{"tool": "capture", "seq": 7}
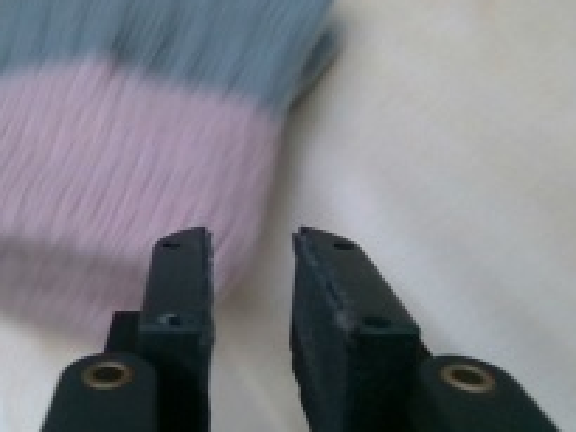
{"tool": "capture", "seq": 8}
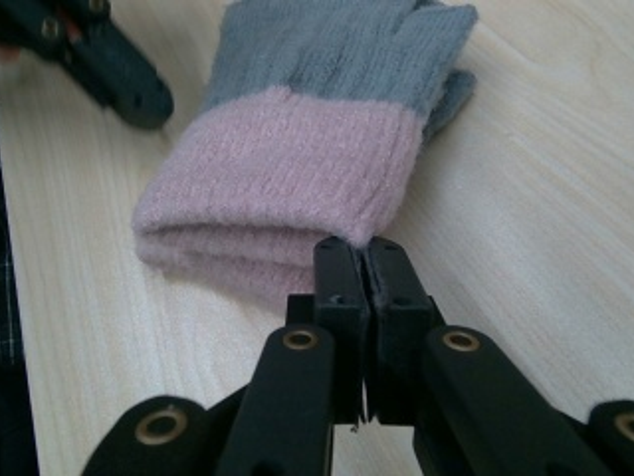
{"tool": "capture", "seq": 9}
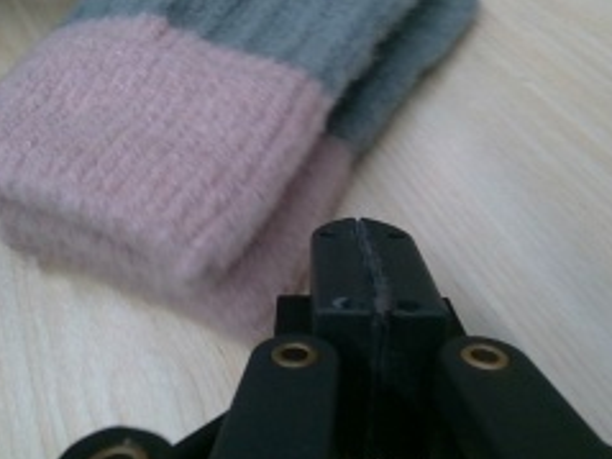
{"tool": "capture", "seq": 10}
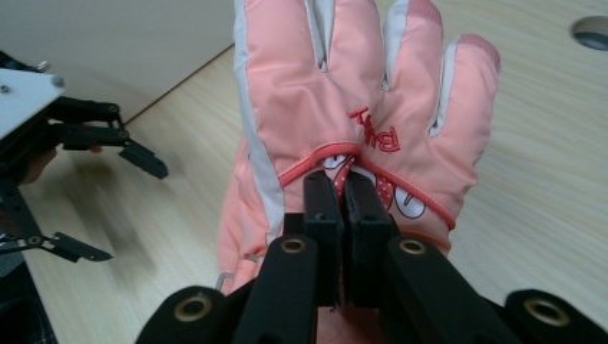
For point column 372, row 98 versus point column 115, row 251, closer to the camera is point column 372, row 98.
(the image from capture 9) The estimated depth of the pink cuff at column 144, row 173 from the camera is 12.6 cm.
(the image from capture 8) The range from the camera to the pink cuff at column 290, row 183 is 11.7 cm.
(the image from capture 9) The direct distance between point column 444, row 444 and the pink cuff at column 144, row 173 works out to 8.7 cm.
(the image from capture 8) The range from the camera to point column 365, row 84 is 15.2 cm.
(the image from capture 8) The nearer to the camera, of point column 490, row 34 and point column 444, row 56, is point column 444, row 56.
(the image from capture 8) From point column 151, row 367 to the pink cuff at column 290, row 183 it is 8.4 cm.
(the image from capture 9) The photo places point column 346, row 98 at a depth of 14.9 cm.
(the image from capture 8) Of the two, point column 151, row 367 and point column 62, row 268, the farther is point column 62, row 268.
